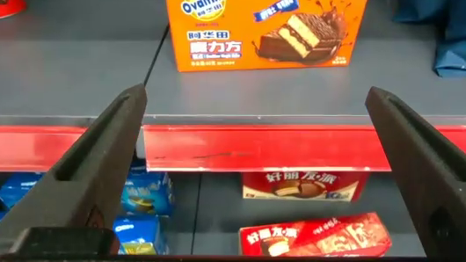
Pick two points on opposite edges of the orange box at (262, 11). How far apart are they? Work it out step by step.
Physical size ≈ 21.2 cm
Endpoints: (168, 13), (363, 10)
Apparent size = √((363 − 168)² + (13 − 10)²) = 195 px
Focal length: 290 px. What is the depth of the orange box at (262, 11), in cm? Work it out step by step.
Depth = focal length × physical size ÷ apparent size = 290 × 21.2 ÷ 195 = 31.5 cm
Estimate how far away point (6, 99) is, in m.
0.271
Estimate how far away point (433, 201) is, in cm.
8.1
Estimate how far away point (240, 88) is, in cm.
29.7
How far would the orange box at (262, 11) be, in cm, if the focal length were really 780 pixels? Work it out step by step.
Depth = focal length × physical size ÷ apparent size = 780 × 21.2 ÷ 195 = 84.8 cm
